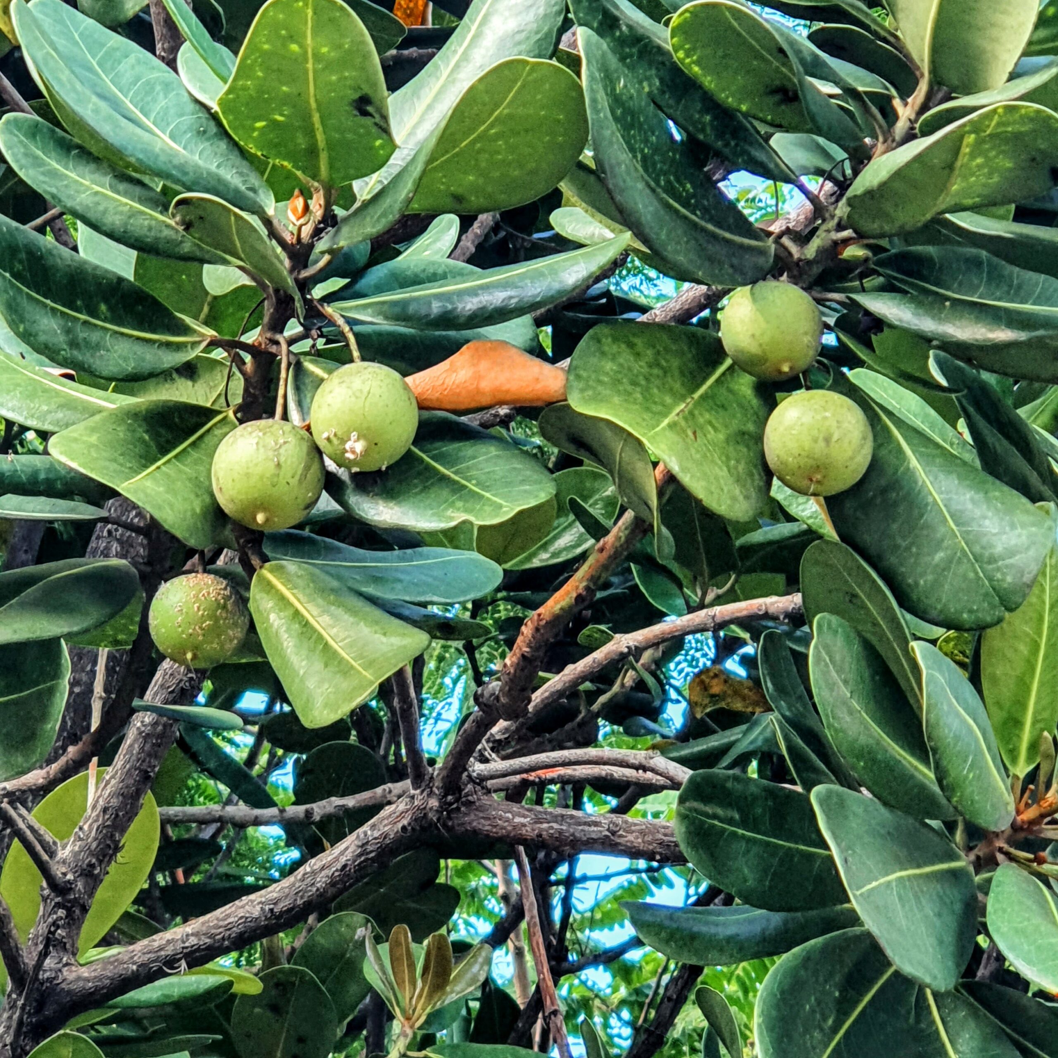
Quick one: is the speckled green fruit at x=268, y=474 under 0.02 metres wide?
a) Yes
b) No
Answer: b
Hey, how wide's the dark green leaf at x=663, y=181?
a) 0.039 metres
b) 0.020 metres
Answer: a
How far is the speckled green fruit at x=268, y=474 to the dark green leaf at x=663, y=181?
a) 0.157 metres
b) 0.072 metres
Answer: a
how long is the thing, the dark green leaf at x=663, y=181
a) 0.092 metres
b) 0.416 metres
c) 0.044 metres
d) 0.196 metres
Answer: a
